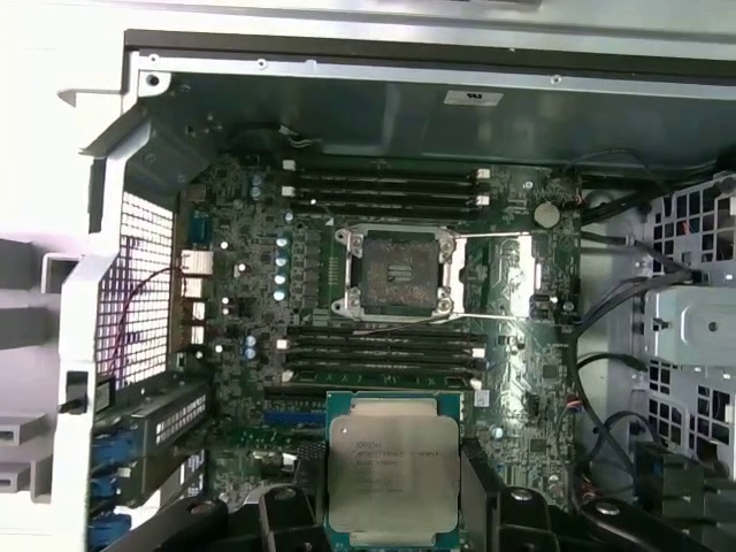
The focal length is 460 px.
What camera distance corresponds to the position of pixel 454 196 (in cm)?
35.8

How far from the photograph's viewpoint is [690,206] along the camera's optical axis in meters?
0.329

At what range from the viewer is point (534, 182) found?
0.362 m

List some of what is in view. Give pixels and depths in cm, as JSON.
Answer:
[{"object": "motherboard", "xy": [248, 288], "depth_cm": 35.5}, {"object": "cpu", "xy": [392, 462], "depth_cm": 15.0}]

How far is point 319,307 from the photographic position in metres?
0.356

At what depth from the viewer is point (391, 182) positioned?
1.176 ft

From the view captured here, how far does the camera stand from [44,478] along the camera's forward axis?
13.02 inches

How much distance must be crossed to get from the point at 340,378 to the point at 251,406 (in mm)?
73

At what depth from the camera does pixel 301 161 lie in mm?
351

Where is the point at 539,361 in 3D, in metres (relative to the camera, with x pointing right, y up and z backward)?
(0.138, -0.064, -0.359)

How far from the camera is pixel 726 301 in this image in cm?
27.9

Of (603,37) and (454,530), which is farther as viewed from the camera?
(603,37)

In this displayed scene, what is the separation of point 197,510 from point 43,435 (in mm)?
353

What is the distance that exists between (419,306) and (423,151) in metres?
0.119

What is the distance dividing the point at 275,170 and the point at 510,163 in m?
0.186

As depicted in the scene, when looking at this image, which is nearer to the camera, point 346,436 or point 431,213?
point 346,436

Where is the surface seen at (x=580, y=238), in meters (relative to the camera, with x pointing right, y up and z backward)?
(0.171, 0.034, -0.363)

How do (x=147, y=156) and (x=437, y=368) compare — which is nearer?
(x=147, y=156)
